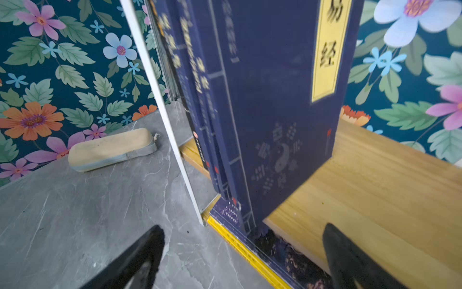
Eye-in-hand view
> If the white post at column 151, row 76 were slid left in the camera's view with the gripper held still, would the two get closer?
no
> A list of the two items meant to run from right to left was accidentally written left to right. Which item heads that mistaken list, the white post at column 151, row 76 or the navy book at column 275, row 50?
the white post
